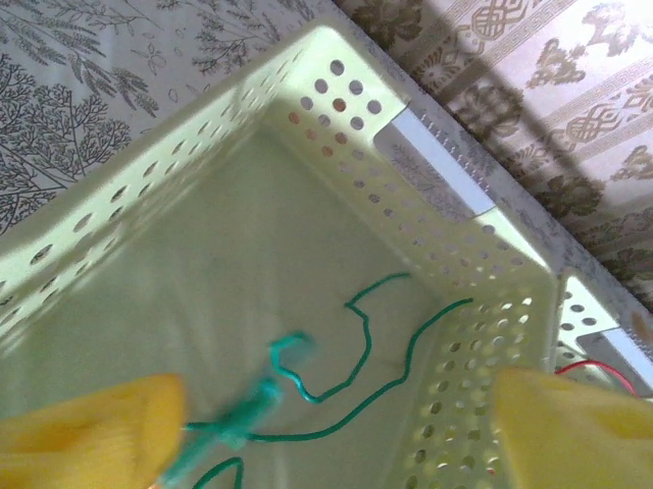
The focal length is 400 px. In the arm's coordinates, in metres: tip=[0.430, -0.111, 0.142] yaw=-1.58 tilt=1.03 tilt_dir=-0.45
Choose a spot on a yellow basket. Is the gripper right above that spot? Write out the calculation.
Yellow basket: at (228, 233)
Going straight down, the gripper lands at: (190, 410)
Gap right in the picture ≈ 0.008 m
Gap up in the picture ≈ 0.092 m
Picture right, in the arm's axes = (cos(yaw), sin(yaw)) = (cos(-1.58), sin(-1.58)) = (-0.009, -1.000)
Picture up, in the arm's axes = (-sin(yaw), cos(yaw)) = (1.000, -0.009)
Move = gap right * picture right + gap up * picture up = 0.008 * (-0.009, -1.000) + 0.092 * (1.000, -0.009) = (0.092, -0.009) m
Goal = tip + move = (0.430, -0.111) + (0.092, -0.009) = (0.522, -0.120) m
Length of the move = sqrt(0.092^2 + (-0.009)^2) = 0.092 m
Lined up (within 0.02 m)? 0.092 >= 0.02, so no
